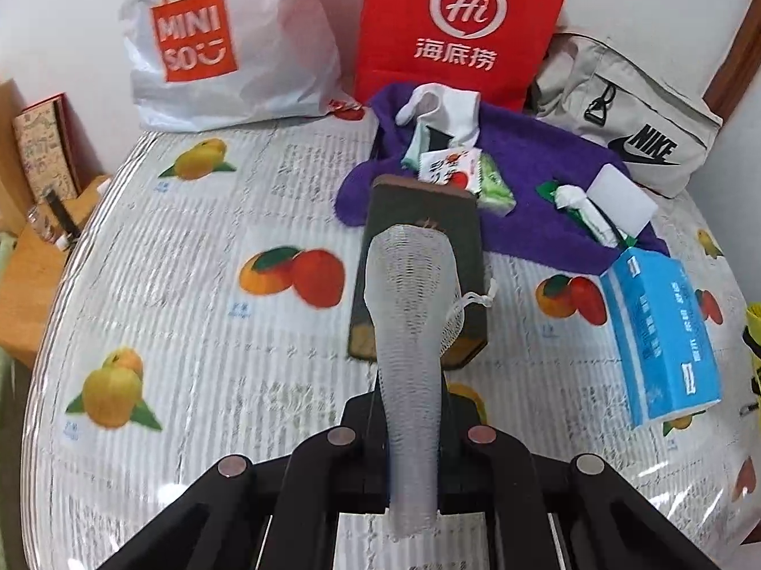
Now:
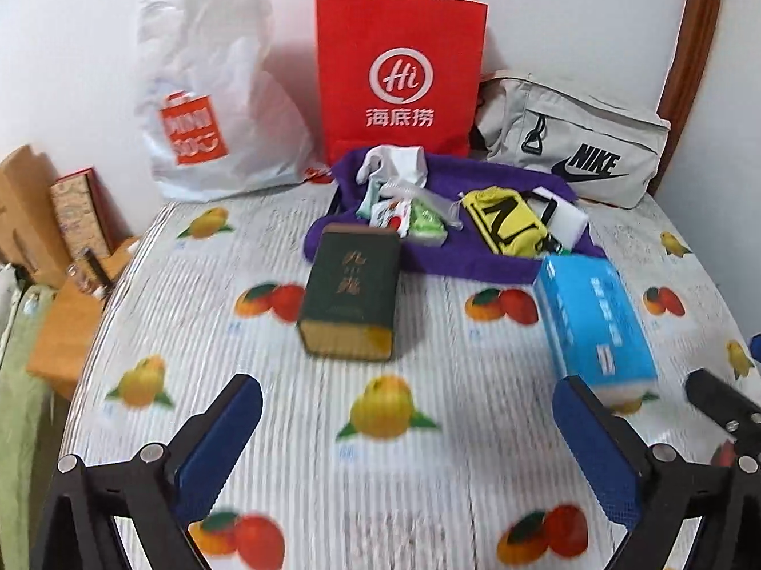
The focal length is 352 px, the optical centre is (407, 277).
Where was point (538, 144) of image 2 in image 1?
[602, 114]
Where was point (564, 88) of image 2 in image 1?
[636, 61]
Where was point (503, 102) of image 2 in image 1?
[571, 61]
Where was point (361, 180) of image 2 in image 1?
[402, 120]
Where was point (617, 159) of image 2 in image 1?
[673, 146]
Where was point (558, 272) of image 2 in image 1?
[642, 270]
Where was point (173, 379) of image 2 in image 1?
[155, 385]
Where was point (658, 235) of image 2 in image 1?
[696, 232]
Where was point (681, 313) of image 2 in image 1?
[720, 321]
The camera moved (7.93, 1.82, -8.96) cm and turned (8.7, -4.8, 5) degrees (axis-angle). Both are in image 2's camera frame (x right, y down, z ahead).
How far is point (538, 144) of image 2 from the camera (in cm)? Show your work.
Same point in image 1: (602, 114)
Lens distortion: too large to triangulate
Estimated depth ≈ 48.7 cm
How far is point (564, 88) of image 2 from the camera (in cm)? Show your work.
Same point in image 1: (636, 61)
Lens distortion: too large to triangulate
Estimated depth ≈ 43.3 cm
